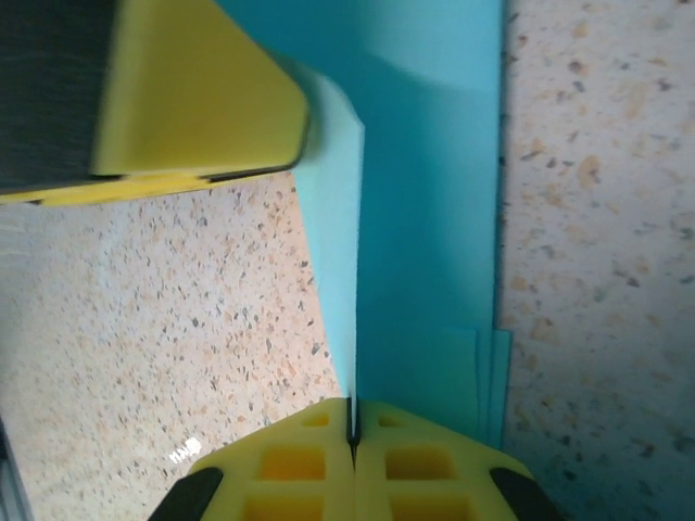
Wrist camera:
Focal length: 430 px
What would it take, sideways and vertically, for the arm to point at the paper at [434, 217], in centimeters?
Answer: 1.7cm to the right, 4.1cm up
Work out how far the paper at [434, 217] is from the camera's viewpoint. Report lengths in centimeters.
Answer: 9.2cm
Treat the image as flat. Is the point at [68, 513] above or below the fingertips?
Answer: below
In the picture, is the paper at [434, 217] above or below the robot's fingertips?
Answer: above
